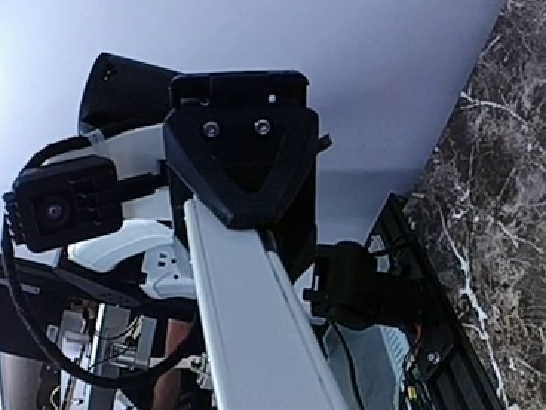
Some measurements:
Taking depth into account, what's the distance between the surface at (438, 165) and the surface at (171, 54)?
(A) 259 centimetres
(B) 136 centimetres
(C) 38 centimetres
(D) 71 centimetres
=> (C) 38 centimetres
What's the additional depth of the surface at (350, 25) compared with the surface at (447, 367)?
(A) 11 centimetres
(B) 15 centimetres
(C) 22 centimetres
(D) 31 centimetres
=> (A) 11 centimetres
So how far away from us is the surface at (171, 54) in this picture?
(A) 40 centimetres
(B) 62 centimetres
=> (B) 62 centimetres
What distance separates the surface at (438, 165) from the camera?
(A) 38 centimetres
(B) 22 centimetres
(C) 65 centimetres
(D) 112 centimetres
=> (C) 65 centimetres
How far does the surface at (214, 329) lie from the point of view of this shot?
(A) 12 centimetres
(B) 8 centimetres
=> (A) 12 centimetres
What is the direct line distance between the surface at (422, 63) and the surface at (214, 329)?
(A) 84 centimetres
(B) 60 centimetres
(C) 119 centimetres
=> (B) 60 centimetres
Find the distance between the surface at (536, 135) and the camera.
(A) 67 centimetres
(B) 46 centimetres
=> (B) 46 centimetres
